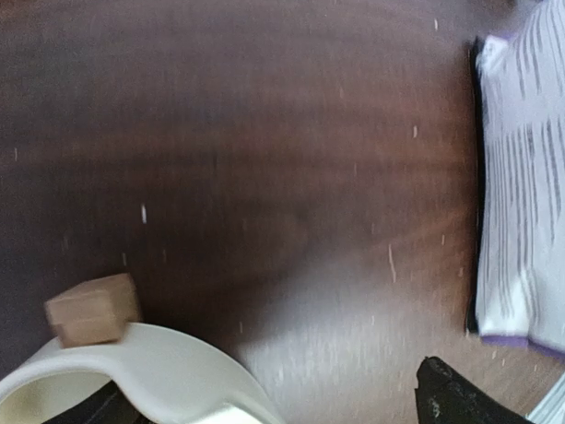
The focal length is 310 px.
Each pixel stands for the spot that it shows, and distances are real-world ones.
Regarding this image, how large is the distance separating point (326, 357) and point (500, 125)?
0.583ft

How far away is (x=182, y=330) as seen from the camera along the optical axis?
12.7 centimetres

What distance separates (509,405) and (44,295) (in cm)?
37.7

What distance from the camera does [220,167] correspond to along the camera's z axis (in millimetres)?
138

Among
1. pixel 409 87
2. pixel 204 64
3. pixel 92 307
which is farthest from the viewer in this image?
pixel 409 87

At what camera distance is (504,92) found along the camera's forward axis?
0.157m

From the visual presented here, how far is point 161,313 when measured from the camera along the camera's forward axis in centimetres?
12.4

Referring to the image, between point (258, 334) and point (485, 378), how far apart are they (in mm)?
203

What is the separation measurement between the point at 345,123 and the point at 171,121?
0.295 feet

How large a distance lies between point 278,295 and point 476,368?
0.591 feet

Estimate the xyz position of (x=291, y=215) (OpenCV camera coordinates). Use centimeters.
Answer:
(0.4, 0.2, 14.8)

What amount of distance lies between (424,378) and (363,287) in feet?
0.240

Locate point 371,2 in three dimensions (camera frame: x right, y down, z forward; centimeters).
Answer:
(6.3, -14.9, 18.0)

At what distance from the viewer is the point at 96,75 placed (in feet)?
0.397

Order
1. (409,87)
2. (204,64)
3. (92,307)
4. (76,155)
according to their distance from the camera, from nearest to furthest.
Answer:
(92,307)
(76,155)
(204,64)
(409,87)

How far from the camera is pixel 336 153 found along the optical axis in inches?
6.25

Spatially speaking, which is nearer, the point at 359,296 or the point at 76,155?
the point at 76,155

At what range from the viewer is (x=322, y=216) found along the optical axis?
0.502 ft

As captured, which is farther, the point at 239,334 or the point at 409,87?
the point at 409,87

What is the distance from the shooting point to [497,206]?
0.165 meters

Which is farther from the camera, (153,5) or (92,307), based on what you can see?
(153,5)

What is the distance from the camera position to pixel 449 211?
0.184 meters

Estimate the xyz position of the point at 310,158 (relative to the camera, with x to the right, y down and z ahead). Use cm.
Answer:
(1.4, -2.7, 15.3)
